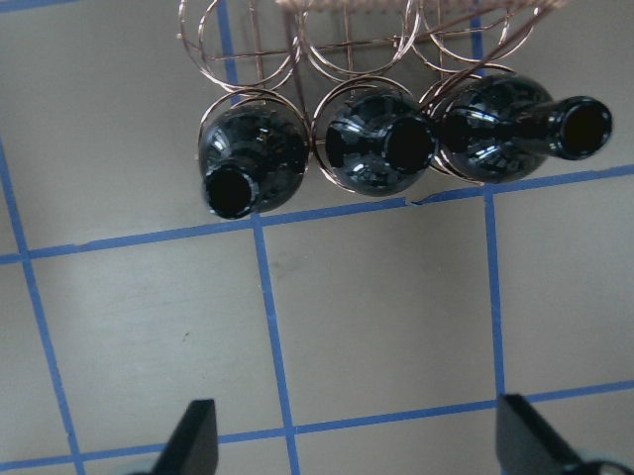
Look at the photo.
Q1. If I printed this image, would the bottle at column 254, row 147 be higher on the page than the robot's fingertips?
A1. Yes.

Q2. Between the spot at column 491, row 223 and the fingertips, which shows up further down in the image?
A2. The fingertips.

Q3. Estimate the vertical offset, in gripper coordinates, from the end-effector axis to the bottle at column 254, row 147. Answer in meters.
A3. Up: 0.098 meters.

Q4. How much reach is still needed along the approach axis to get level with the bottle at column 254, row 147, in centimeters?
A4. ~9.1 centimeters.

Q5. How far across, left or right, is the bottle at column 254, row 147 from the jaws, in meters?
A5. Left: 0.047 meters.

